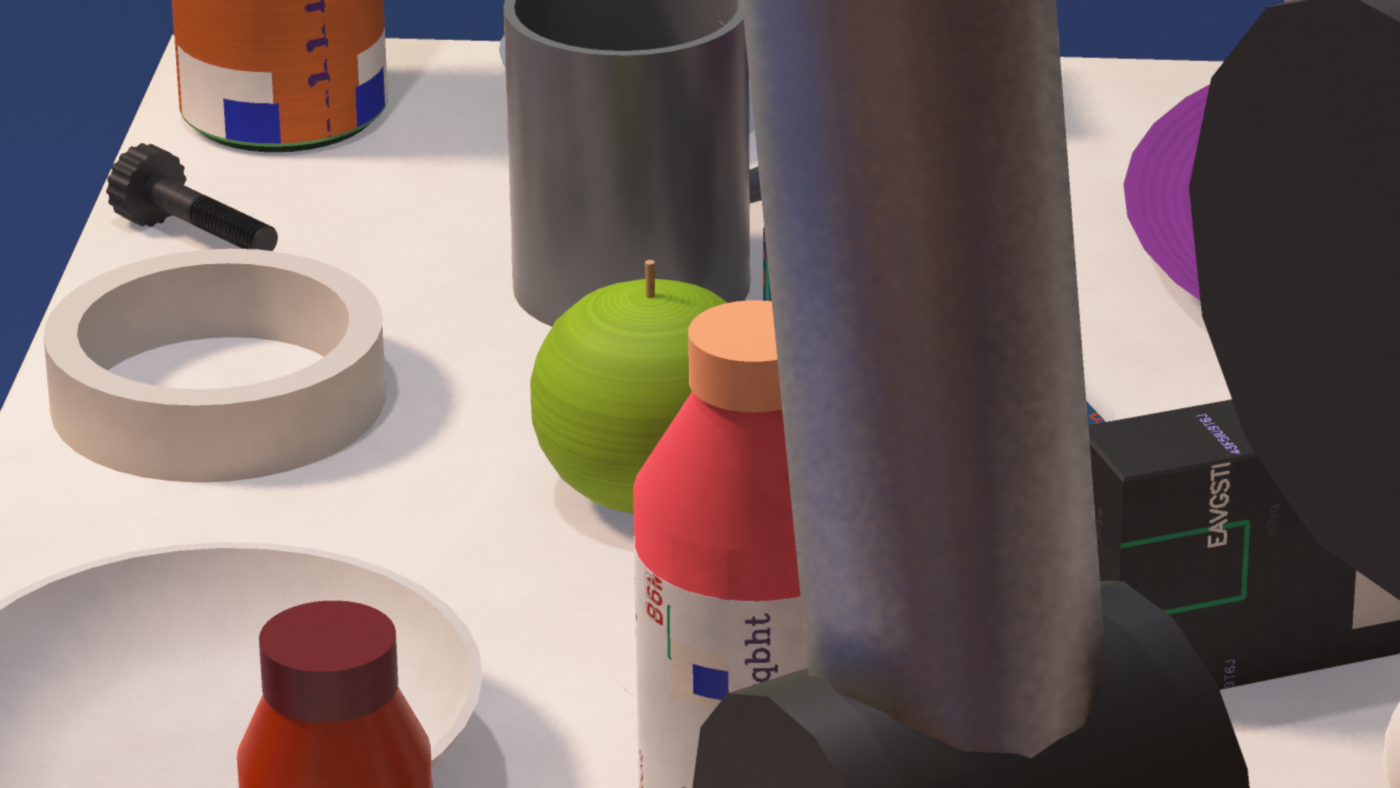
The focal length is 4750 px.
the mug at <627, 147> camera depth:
1339 millimeters.
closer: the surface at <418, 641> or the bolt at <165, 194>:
The surface at <418, 641>.
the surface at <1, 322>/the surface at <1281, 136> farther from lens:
The surface at <1, 322>.
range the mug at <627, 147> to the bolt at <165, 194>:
163 millimeters.
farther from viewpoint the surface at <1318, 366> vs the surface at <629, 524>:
The surface at <629, 524>.
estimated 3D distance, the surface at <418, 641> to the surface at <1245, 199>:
653 millimeters.
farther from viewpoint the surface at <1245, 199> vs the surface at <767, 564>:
The surface at <767, 564>.
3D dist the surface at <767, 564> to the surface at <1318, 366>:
535 millimeters.
